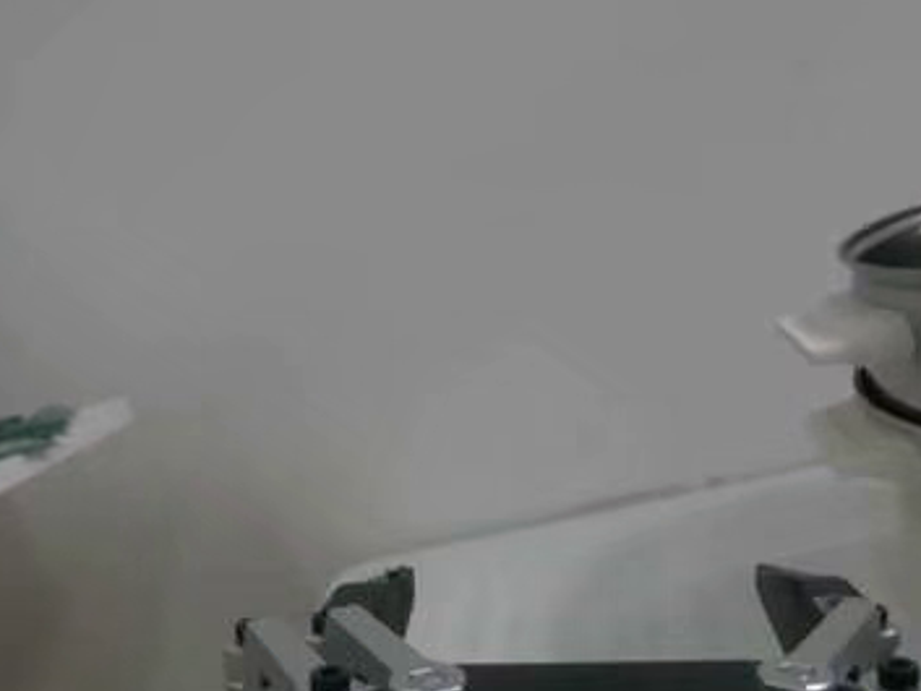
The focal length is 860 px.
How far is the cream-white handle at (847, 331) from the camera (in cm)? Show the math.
Real span ≈ 6.1 cm
Edge pixels: (784, 331), (909, 331)
Span in the image = 909 - 784 = 125 px
Depth = focal length · real span / span in the image = 860 · 6.1 / 125 = 42.0 cm
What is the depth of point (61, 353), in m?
0.78
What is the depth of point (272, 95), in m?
0.70
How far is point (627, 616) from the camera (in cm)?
58.6
